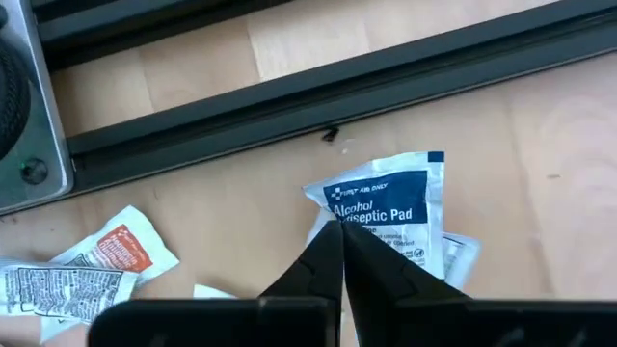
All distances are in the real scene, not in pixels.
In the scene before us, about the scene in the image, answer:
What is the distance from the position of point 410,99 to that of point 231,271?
0.10 metres

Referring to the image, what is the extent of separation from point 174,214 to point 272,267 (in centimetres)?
4.6

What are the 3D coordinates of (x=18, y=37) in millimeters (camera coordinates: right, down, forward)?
(-99, -47, 105)

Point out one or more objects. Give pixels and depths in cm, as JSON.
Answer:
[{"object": "white-and-blue alcohol pad packet", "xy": [387, 217], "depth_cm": 11.5}]

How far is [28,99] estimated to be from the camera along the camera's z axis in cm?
10.4

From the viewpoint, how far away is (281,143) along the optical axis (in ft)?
0.41

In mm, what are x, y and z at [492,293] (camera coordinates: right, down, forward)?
(73, 47, 124)

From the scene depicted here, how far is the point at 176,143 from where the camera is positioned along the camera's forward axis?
109 millimetres

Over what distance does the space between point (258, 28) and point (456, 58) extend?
0.250 feet

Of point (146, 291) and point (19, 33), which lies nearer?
point (19, 33)

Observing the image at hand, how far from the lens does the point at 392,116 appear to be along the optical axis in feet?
0.41

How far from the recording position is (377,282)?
0.217 feet

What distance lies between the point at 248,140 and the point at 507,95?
10.2cm

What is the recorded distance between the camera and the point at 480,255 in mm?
124

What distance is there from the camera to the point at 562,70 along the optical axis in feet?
0.40

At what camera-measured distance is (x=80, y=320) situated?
0.12 m
